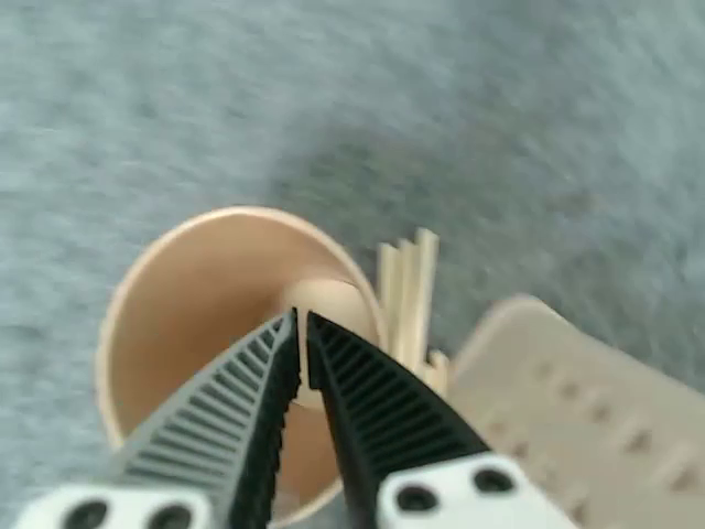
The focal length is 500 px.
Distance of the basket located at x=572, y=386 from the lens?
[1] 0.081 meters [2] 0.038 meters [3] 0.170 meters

3

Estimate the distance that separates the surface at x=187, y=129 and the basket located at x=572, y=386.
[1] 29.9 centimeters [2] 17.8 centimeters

2

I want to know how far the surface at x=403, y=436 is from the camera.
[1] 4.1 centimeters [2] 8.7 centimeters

2

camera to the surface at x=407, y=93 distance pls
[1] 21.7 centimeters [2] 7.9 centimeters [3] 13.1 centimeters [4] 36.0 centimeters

1

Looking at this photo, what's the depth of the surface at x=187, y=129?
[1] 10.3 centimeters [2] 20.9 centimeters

2

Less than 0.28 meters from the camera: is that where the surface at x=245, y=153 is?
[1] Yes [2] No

1

